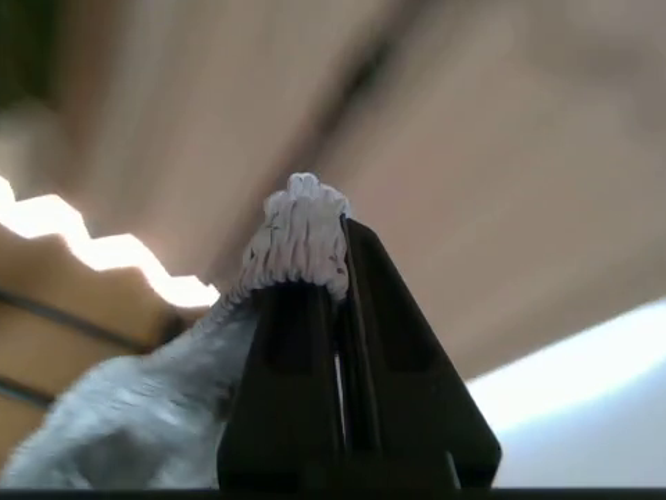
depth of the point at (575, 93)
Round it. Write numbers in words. Fifty-eight centimetres
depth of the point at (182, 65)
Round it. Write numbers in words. Fifty-eight centimetres
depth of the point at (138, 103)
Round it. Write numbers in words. Sixty-two centimetres
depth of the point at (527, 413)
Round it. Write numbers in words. Ninety-six centimetres
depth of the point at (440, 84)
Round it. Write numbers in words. Fifty-seven centimetres
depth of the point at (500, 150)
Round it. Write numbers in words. Sixty-five centimetres
